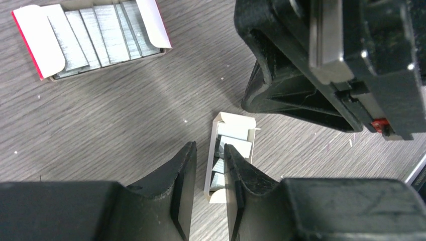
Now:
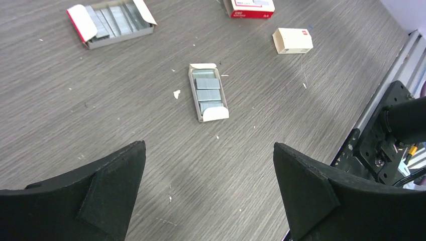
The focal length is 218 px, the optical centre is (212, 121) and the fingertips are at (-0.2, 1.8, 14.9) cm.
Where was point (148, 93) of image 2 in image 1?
[142, 159]
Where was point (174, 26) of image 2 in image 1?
[197, 45]
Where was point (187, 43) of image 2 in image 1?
[212, 76]
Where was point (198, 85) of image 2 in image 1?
[220, 146]
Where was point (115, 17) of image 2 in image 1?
[103, 26]
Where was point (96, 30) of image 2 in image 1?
[64, 62]
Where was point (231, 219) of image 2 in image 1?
out of view
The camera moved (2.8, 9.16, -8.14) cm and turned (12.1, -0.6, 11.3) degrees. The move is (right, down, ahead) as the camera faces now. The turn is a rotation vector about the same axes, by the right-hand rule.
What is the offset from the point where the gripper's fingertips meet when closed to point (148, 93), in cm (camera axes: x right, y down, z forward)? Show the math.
Match in image 1: (142, 159)
Lens distortion: small
With the camera's turn undone = (142, 159) rotated by (-12.1, 0.6, -11.3) degrees = (154, 223)
Parallax in y = 223 - 93 = 130 px
Pixels from centre = 223 - 121 = 102 px
Depth = (focal length × move down - pixels from centre × move ahead) / parallax = (218 × 9.16 - 102 × (-8.14)) / 130 = (1996.88 - (-830.28)) / 130 = 2827.16 / 130 = 21.7 cm
Right of the camera = (x - centre x) × depth / focal length = (148 - 212) × 21.7 / 218 = -6.4 cm
Down from the camera = (y - centre y) × depth / focal length = (93 - 121) × 21.7 / 218 = -2.8 cm
Offset = (right, down, depth) - fingertips = (-6.4, -2.8, 21.7) - (-0.2, 1.8, 14.9) = (-6.2, -4.6, 6.8) cm
Between the fingers? no
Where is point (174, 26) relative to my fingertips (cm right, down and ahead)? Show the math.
Match in image 1: (197, 45)
Lens distortion: small
With the camera's turn undone = (197, 45) rotated by (-12.1, 0.6, -11.3) degrees = (190, 97)
Parallax in y = 97 - 26 = 71 px
Pixels from centre = 97 - 121 = -24 px
Depth = (focal length × move down - pixels from centre × move ahead) / parallax = (218 × 9.16 - (-24) × (-8.14)) / 71 = (1996.88 - 195.36) / 71 = 1801.52 / 71 = 25.4 cm
Right of the camera ≈ -4.6 cm
Down from the camera ≈ -11.2 cm
Offset = (right, down, depth) - fingertips = (-4.6, -11.2, 25.4) - (-0.2, 1.8, 14.9) = (-4.4, -13.0, 10.5) cm
Between the fingers? no
